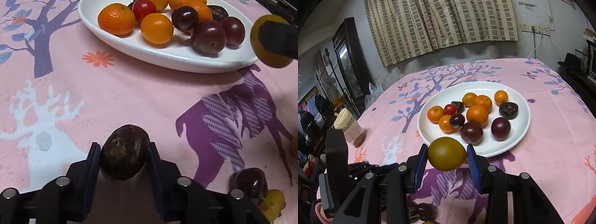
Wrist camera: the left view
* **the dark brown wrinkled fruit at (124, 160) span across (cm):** 2.9
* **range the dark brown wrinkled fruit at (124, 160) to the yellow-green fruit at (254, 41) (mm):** 114
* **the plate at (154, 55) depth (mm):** 138
